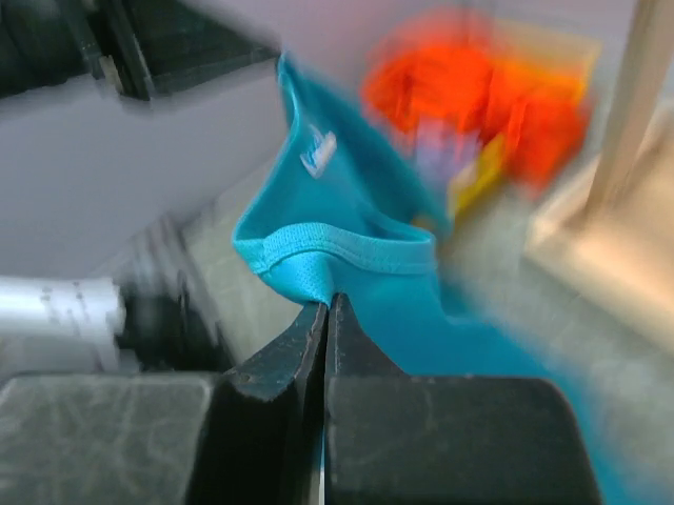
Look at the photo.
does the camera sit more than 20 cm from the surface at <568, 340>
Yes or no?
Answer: Yes.
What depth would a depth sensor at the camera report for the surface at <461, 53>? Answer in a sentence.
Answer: The surface at <461, 53> lies at roughly 60.3 cm from the camera.
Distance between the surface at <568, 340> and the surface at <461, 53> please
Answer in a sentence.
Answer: Measured point to point, the surface at <568, 340> and the surface at <461, 53> are 42.7 cm apart.
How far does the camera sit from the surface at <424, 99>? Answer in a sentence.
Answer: In camera coordinates, the surface at <424, 99> has a depth of 57.0 cm.
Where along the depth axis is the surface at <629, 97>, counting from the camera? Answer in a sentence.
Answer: The photo places the surface at <629, 97> at a depth of 36.1 cm.
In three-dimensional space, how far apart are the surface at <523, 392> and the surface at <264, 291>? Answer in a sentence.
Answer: The distance from the surface at <523, 392> to the surface at <264, 291> is 57.0 cm.
